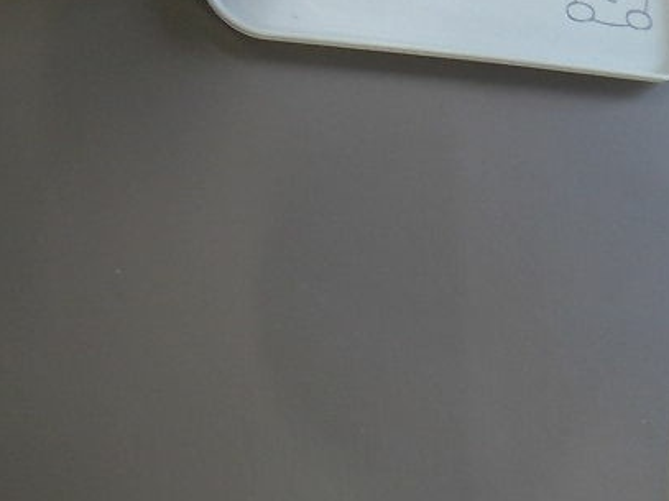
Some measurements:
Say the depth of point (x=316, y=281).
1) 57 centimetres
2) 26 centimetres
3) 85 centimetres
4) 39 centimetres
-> 4
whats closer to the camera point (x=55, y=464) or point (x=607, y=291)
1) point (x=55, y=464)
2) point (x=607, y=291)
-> 1
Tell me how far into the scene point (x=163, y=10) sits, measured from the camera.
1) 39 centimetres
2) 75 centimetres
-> 1
